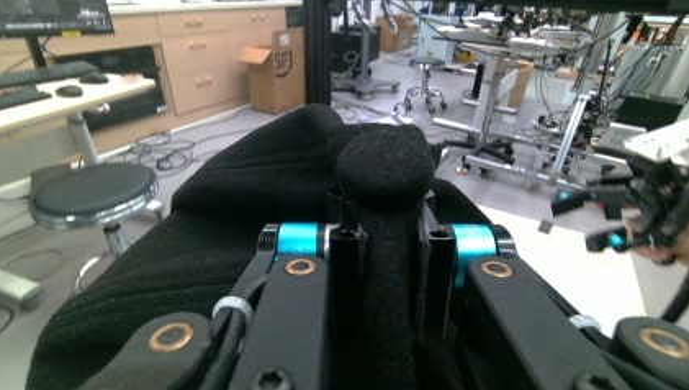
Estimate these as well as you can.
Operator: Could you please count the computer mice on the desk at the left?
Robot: Two
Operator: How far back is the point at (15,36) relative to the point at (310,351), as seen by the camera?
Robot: 1.25m
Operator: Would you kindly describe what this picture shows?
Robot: A robotic gripper with blue metallic parts pinches a piece of soft black fabric in a cluttered lab with desks, stools and cardboard boxes.
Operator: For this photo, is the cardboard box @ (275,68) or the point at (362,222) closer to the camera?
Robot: The point at (362,222)
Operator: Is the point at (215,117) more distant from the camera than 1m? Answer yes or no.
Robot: Yes
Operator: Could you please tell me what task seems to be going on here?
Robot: Gripping and handling black fabric
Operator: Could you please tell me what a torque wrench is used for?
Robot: It is used to tighten bolts or nuts to a specific torque.
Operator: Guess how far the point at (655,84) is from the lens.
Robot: 2.35m
